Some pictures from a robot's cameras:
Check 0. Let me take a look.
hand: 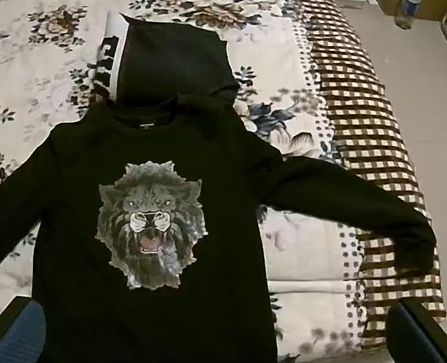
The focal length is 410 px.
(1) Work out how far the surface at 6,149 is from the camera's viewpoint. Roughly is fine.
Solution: 79 centimeters
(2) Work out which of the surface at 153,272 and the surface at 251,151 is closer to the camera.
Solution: The surface at 153,272
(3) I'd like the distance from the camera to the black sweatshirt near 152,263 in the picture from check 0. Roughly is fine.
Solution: 68 centimeters
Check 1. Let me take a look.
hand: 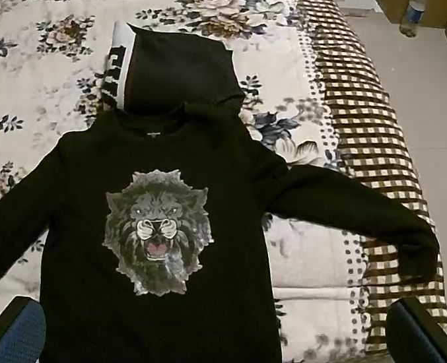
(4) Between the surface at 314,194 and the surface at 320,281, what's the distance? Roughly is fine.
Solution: 16 centimeters
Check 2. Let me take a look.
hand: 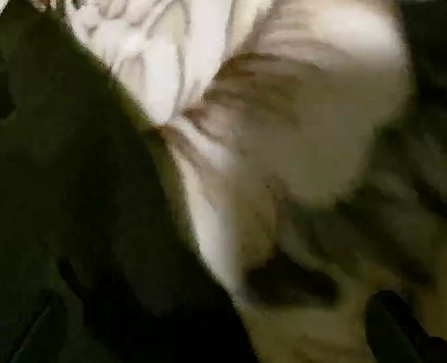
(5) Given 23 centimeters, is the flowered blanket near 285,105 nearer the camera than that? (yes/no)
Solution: Yes
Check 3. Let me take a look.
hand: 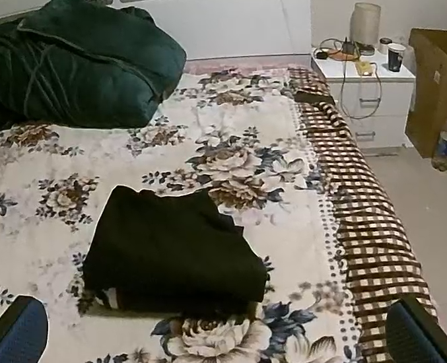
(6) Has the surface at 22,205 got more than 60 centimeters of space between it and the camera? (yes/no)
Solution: Yes
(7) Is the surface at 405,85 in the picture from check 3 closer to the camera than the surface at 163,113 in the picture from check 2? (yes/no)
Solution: No
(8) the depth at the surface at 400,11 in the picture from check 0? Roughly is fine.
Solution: 184 centimeters
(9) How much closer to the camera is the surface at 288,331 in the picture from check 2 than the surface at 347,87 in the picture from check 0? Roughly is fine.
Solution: 79 centimeters
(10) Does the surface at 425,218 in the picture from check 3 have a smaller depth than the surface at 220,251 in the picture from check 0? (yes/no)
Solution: No
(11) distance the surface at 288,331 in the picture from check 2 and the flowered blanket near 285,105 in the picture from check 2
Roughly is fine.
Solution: 7 centimeters
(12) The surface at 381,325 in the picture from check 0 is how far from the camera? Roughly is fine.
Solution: 65 centimeters
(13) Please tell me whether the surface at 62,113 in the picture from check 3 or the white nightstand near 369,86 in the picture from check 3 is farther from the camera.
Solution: The white nightstand near 369,86 in the picture from check 3
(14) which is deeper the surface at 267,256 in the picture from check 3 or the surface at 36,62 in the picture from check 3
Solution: The surface at 36,62 in the picture from check 3
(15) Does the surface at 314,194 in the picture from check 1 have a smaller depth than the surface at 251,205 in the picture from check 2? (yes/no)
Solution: No
